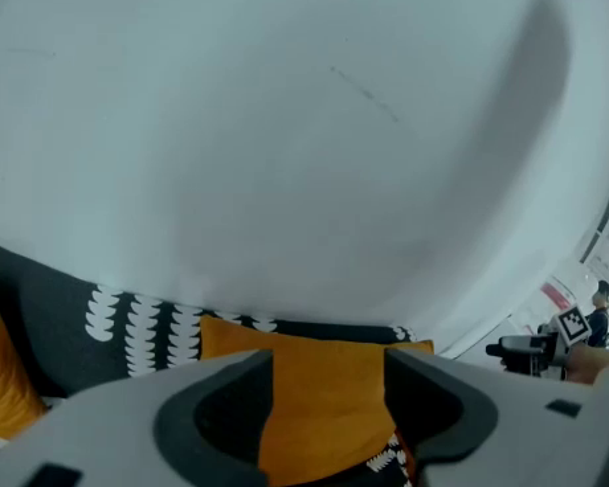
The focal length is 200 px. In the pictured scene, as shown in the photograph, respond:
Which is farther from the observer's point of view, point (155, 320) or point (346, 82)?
point (155, 320)

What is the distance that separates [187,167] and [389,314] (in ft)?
1.654

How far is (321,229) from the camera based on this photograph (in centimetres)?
26.7

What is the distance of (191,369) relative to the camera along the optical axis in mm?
64

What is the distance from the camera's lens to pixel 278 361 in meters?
0.242

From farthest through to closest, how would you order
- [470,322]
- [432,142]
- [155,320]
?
[470,322]
[155,320]
[432,142]

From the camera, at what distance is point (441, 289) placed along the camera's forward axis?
46.0 cm

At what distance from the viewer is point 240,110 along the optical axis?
0.170 m

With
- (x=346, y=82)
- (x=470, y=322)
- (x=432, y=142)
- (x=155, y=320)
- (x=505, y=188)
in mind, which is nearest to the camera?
(x=346, y=82)

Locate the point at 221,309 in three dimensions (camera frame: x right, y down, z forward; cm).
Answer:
(-14.1, 10.8, 31.8)

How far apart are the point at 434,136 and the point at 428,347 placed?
468 mm

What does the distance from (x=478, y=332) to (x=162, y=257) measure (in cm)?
175.1

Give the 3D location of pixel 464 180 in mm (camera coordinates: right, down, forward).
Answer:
(259, -109, 263)

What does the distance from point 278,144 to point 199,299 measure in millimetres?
255

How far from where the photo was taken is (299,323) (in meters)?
0.379

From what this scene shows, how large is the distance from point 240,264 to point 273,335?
4.38 inches

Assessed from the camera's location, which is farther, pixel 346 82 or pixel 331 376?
pixel 331 376

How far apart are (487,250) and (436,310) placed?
0.248 m

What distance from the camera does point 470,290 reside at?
53.1cm

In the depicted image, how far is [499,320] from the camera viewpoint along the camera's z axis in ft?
3.376

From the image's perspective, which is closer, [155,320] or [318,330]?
[155,320]

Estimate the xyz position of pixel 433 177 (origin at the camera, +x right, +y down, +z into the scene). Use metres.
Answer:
(0.186, -0.100, 0.251)

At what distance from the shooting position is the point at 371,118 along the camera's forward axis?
19.2 cm
